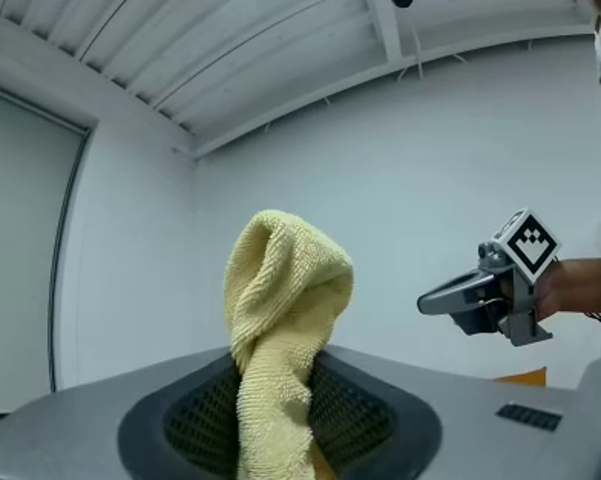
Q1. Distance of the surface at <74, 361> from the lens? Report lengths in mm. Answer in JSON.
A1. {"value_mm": 879}

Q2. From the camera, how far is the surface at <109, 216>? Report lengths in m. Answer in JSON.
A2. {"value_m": 1.290}

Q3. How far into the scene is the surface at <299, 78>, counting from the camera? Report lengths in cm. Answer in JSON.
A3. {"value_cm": 162.1}

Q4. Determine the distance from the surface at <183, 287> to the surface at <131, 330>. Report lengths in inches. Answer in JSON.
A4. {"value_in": 22.1}

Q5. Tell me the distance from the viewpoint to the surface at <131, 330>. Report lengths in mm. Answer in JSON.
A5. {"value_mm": 1271}

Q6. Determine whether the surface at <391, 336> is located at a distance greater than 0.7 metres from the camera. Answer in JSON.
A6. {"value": true}

